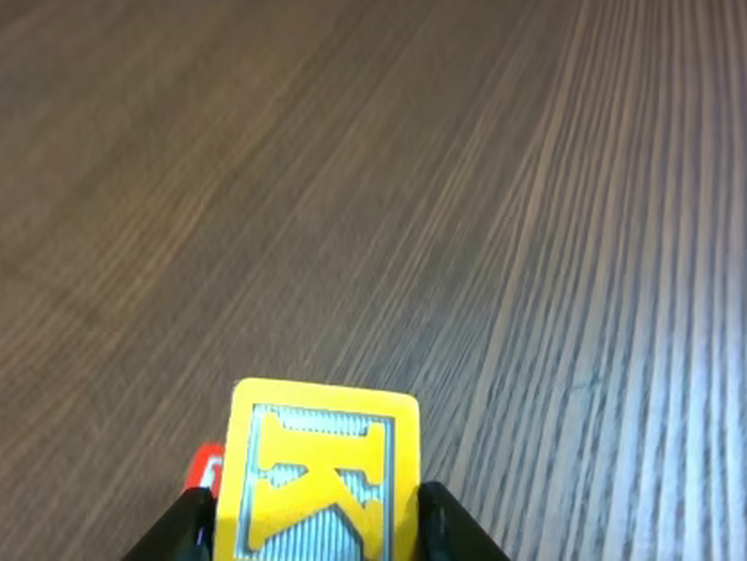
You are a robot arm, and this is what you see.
If the robot clears objects from left to right in the image, which does it pick first, the yellow cube at (325, 481) or the red-printed cube at (205, 466)? Answer: the red-printed cube
From the camera's view, to catch the yellow cube at (325, 481) before it topples sideways into the red-printed cube at (205, 466), put the support on its right or left side? Answer: left
